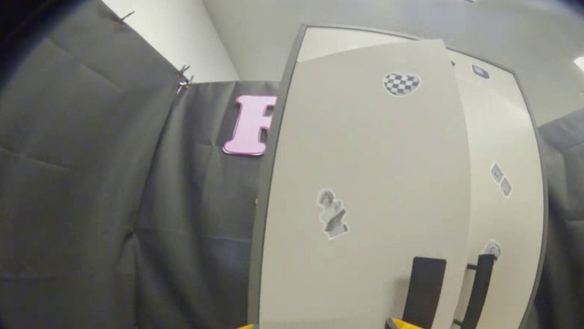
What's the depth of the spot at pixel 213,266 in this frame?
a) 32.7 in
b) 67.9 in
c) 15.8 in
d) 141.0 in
a

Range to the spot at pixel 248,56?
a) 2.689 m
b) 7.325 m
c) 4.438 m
a

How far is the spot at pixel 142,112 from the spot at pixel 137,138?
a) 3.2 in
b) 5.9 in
b

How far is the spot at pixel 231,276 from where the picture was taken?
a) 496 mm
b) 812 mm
b

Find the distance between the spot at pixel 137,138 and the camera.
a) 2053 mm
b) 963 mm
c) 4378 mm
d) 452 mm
b

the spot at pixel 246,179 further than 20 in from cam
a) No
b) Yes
b

